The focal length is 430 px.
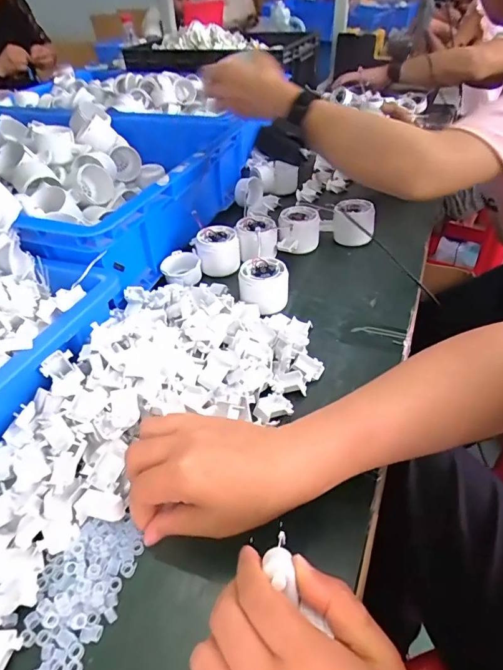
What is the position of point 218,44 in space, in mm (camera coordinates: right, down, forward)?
(-90, -779, 1150)

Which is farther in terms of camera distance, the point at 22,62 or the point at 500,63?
the point at 22,62

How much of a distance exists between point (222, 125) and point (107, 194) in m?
0.259

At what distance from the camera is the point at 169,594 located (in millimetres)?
297

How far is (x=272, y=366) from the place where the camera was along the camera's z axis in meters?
0.447

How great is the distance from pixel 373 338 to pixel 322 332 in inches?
2.24

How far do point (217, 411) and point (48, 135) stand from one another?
0.543m

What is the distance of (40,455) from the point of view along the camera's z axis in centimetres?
34.5

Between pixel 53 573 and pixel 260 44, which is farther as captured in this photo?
pixel 260 44

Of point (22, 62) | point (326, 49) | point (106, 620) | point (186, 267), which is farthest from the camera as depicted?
point (22, 62)

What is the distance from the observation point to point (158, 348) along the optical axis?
40.1 centimetres

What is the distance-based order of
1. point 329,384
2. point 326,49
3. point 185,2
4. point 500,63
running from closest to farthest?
point 329,384
point 500,63
point 326,49
point 185,2

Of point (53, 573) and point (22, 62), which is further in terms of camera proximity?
point (22, 62)

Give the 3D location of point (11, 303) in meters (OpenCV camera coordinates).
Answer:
(-0.248, -0.032, 0.446)

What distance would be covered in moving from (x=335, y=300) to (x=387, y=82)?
1169 mm

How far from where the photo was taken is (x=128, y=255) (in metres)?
0.514

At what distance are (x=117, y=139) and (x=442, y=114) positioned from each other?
103.4 cm

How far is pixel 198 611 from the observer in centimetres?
28.8

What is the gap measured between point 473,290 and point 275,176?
1.840 feet

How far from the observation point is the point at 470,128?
1.481 ft

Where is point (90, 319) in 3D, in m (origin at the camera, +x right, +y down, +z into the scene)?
(-0.159, -0.016, 0.426)

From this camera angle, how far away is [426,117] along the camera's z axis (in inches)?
45.88

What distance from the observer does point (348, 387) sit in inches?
17.38
